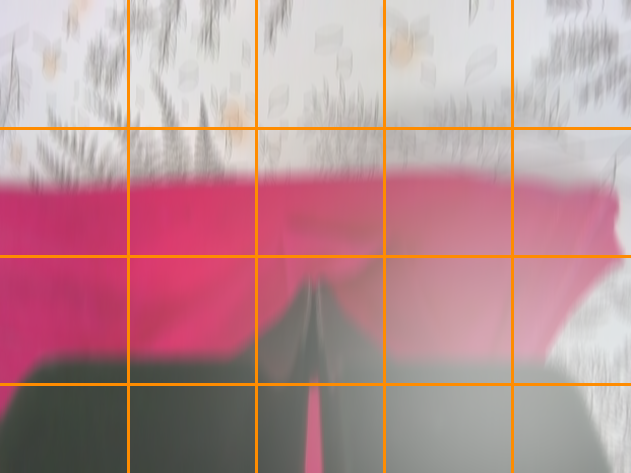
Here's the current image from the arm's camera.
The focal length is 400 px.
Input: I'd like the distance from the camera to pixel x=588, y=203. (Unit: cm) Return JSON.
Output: {"answer_cm": 14}
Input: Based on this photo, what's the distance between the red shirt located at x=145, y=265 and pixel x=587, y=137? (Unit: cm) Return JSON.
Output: {"answer_cm": 21}
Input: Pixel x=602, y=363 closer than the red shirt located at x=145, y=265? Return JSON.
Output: {"answer": true}
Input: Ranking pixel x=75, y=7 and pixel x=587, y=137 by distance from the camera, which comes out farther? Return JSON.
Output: {"answer": "pixel x=75, y=7"}
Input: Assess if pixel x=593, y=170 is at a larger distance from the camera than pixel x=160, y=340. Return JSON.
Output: {"answer": false}
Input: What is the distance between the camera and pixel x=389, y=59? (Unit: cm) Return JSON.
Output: {"answer_cm": 15}
